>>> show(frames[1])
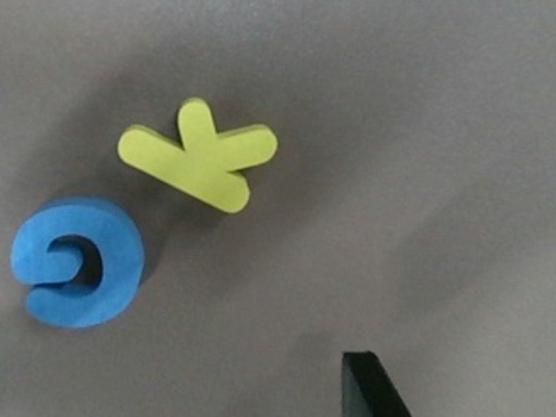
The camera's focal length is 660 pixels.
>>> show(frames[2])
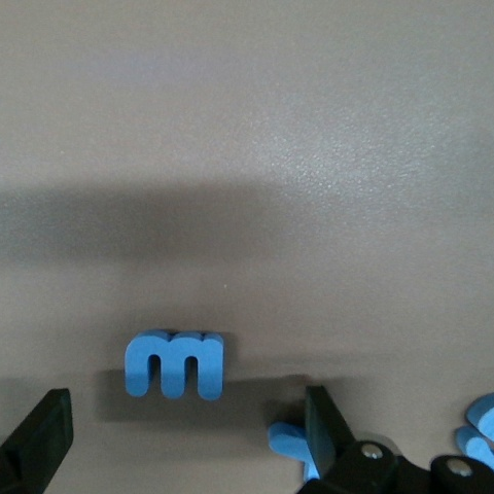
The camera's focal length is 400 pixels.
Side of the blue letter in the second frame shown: left.
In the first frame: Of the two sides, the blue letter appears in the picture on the left.
